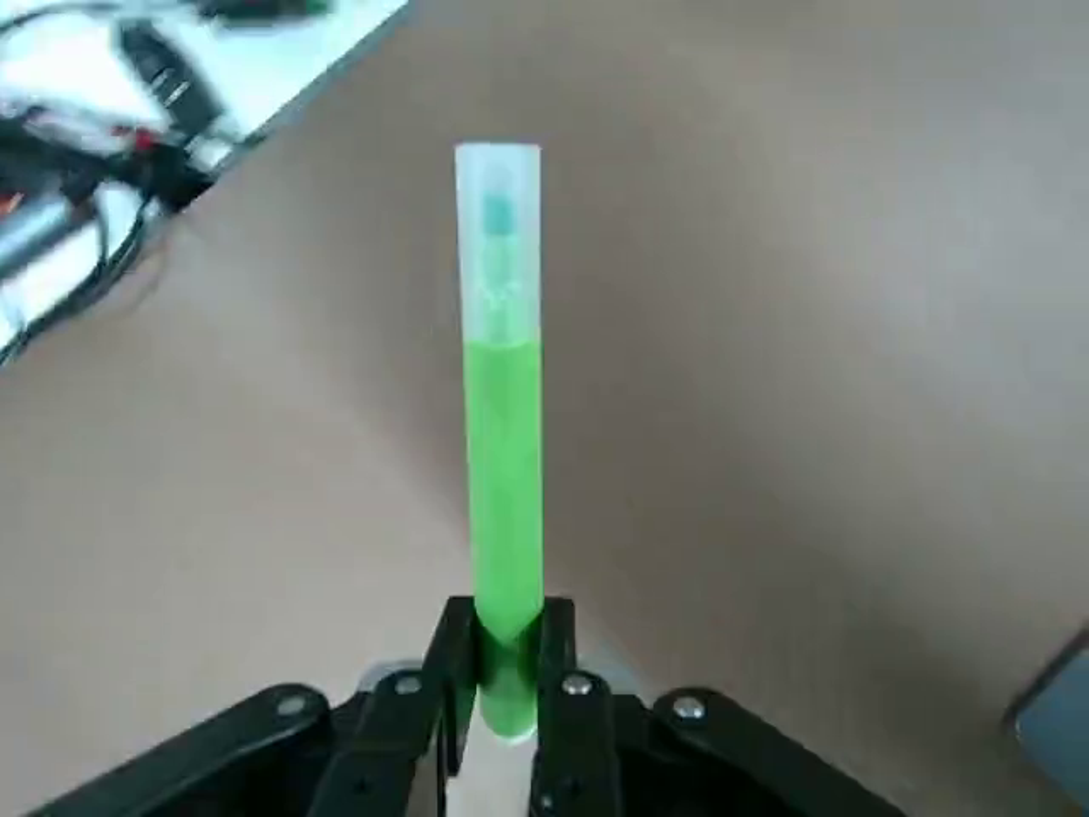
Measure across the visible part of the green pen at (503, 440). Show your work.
Physical size ≈ 1.4 cm
Endpoints: (467, 441), (540, 440)
Size in the image = √((540 − 467)² + (441 − 440)²) = 73 px
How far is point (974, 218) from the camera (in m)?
0.444
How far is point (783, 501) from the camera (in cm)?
43.0
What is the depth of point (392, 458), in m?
0.430
